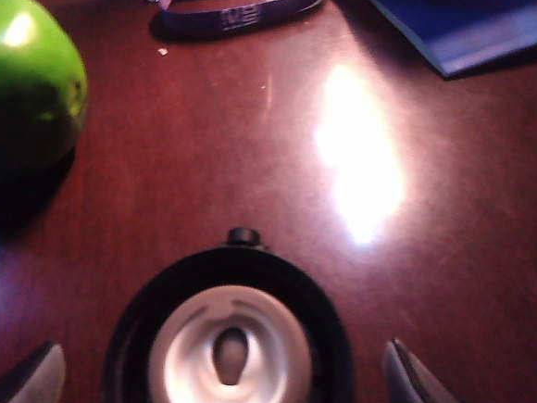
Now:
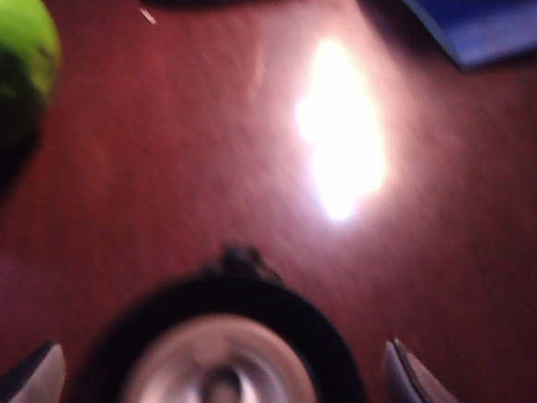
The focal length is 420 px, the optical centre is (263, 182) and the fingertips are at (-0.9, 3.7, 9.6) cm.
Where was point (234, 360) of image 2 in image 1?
[242, 319]
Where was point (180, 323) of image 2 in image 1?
[196, 293]
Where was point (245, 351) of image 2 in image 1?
[251, 311]
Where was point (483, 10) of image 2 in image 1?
[463, 23]
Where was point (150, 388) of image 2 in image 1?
[173, 347]
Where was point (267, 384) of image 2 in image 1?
[269, 340]
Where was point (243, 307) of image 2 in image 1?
[249, 278]
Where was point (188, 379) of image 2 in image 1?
[204, 336]
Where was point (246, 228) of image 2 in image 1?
[253, 225]
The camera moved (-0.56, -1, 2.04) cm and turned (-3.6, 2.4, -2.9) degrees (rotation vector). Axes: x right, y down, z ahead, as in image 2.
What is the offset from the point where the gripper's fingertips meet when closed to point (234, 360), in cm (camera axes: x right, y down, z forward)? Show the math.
Match in image 1: (242, 319)
Lens distortion: small
Without the rotation = (242, 319) rotated by (3.6, -2.4, 2.9) degrees = (219, 289)
Disparity in y = 289 - 360 = -71 px
Pixels from centre = 289 - 182 = 107 px
Depth = (focal length * move down - pixels from centre * move ahead) / disparity = (420 * (-1) - 107 * 2.04) / (-71) = (-420 - 218.28) / (-71) = -638.28 / (-71) = 9.0 cm
Right of the camera = (x - centre x) * depth / focal length = (234 - 263) * 9.0 / 420 = -0.6 cm
Down from the camera = (y - centre y) * depth / focal length = (360 - 182) * 9.0 / 420 = 3.8 cm
Offset = (right, down, depth) - fingertips = (-0.6, 3.8, 9.0) - (-0.9, 3.7, 9.6) = (0.3, 0.1, -0.6) cm
Between the fingers? yes
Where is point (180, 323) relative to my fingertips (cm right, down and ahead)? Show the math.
Match in image 1: (196, 293)
Lens distortion: small
Without the rotation = (196, 293) rotated by (3.6, -2.4, 2.9) degrees = (174, 262)
Disparity in y = 262 - 323 = -61 px
Pixels from centre = 262 - 182 = 80 px
Depth = (focal length * move down - pixels from centre * move ahead) / disparity = (420 * (-1) - 80 * 2.04) / (-61) = (-420 - 163.2) / (-61) = -583.2 / (-61) = 9.6 cm
Right of the camera = (x - centre x) * depth / focal length = (180 - 263) * 9.6 / 420 = -1.9 cm
Down from the camera = (y - centre y) * depth / focal length = (323 - 182) * 9.6 / 420 = 3.2 cm
Offset = (right, down, depth) - fingertips = (-1.9, 3.2, 9.6) - (-0.9, 3.7, 9.6) = (-1.0, -0.5, 0.0) cm
Between the fingers? yes
